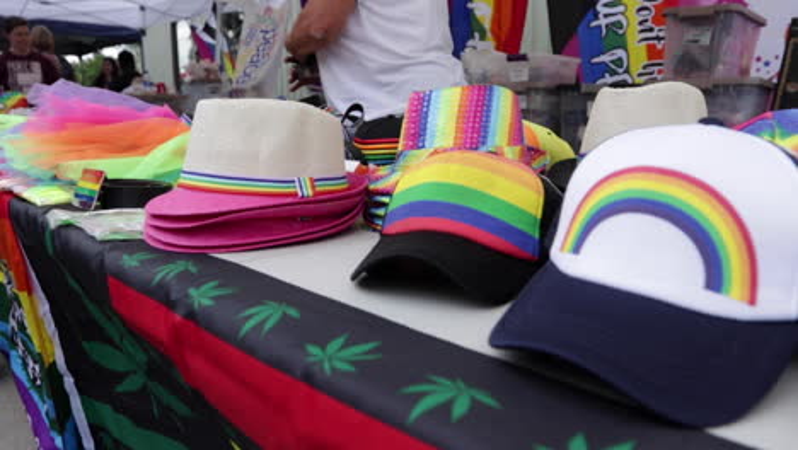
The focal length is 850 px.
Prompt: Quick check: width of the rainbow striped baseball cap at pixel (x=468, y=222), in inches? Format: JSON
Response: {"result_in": 6}

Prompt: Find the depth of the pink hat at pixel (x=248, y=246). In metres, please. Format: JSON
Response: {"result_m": 1.01}

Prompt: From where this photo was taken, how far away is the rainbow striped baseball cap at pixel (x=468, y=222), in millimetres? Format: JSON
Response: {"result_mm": 830}

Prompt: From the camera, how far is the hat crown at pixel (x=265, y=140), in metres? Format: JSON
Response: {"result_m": 1.02}

